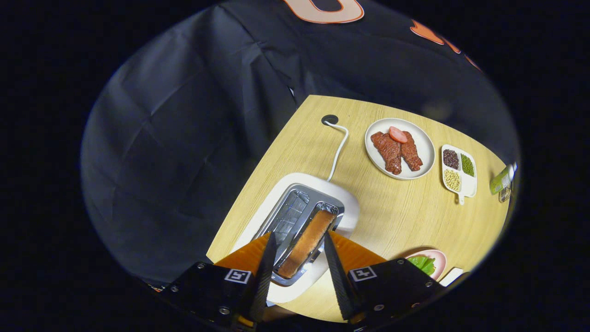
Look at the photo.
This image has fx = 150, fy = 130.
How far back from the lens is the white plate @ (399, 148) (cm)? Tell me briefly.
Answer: Approximately 31.4 centimetres.
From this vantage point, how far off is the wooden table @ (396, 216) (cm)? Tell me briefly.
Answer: I'd estimate 27.6 centimetres.
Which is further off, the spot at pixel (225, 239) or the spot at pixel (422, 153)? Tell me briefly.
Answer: The spot at pixel (225, 239), it's more distant.
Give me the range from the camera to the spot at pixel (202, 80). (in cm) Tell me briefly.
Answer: 44.0 centimetres from the camera.
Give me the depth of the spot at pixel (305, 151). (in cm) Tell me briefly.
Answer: Depth: 43.9 centimetres.
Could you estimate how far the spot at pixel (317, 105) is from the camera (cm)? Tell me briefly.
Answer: Approximately 52.8 centimetres.
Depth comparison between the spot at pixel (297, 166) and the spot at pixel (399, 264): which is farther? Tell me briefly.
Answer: The spot at pixel (297, 166), by depth.
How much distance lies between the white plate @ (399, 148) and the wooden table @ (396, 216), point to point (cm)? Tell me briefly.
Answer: About 19.1 centimetres, straight-line.
